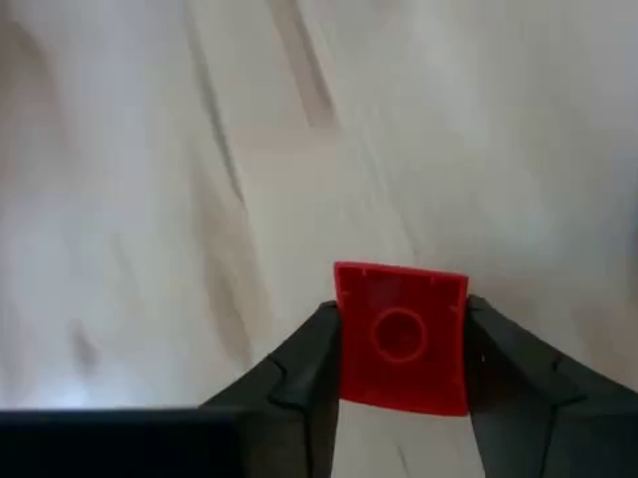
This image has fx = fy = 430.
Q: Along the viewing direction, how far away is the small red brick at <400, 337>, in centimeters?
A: 9.4 centimeters.
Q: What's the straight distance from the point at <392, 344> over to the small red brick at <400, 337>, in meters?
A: It's about 0.002 meters.
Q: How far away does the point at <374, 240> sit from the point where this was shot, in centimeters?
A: Approximately 14.1 centimeters.
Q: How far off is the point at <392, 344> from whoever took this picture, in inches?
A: 3.7 inches.
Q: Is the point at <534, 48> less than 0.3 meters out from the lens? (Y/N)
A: Y
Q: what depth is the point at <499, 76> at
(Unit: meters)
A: Approximately 0.133 meters.
